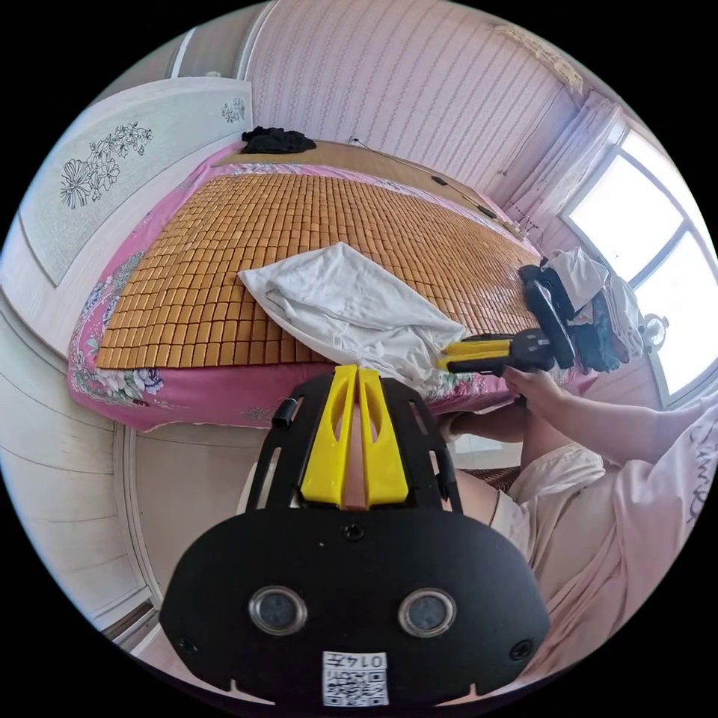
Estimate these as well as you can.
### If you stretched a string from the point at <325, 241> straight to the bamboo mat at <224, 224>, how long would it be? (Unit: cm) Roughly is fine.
28 centimetres

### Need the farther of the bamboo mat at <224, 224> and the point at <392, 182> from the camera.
the point at <392, 182>

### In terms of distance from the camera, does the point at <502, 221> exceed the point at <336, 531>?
yes

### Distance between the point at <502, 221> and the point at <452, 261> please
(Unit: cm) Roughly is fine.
124 centimetres

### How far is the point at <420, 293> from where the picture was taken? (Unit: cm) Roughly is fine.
47 centimetres

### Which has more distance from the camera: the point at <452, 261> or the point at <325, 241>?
the point at <452, 261>

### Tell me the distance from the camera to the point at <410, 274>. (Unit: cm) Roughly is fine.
49 centimetres

